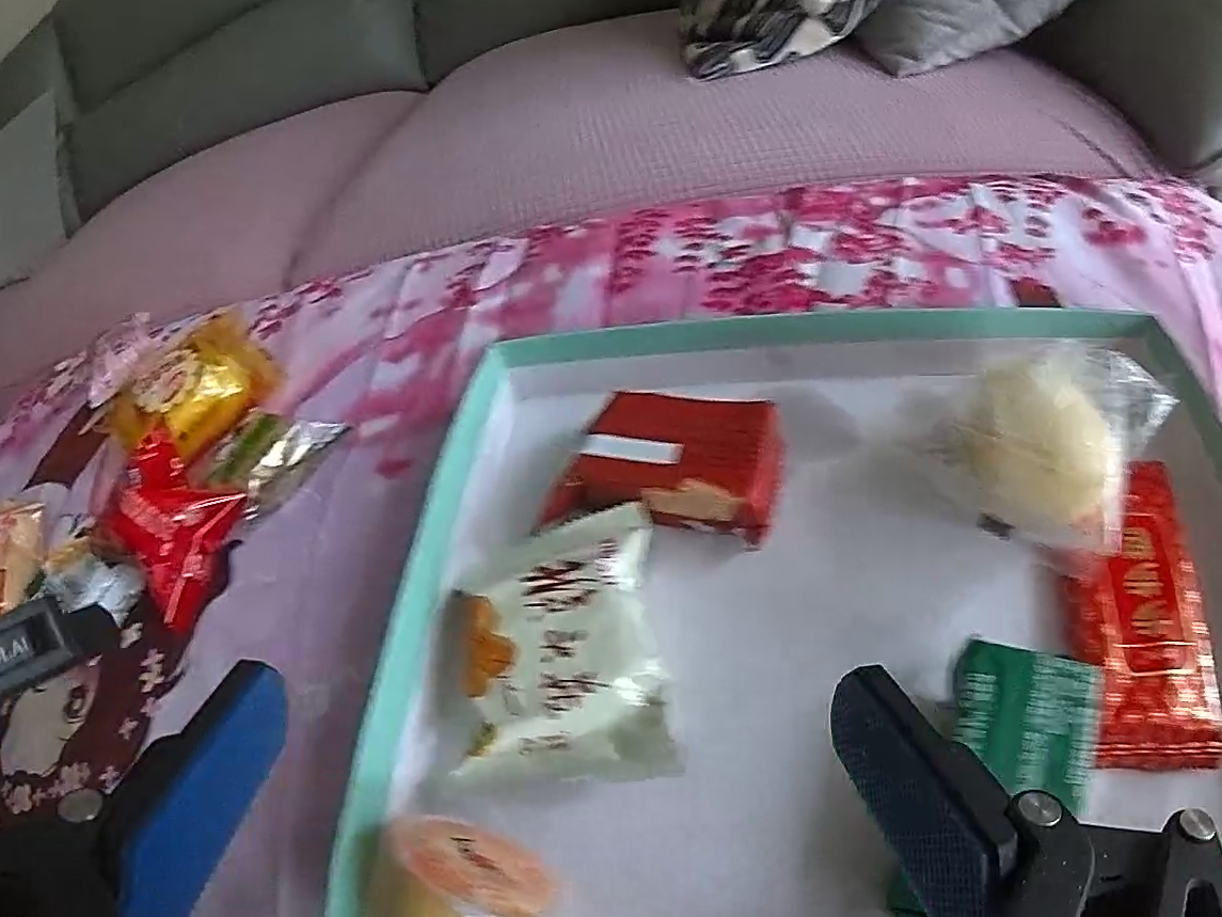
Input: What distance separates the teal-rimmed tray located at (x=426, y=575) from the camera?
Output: 20.7 cm
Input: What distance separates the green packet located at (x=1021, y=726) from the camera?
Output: 12.1 cm
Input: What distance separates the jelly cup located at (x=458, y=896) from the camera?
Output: 12.1 cm
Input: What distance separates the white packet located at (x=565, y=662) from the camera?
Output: 17.8 cm
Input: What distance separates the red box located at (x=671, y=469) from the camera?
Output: 20.4 cm
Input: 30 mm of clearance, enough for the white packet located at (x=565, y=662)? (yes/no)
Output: no
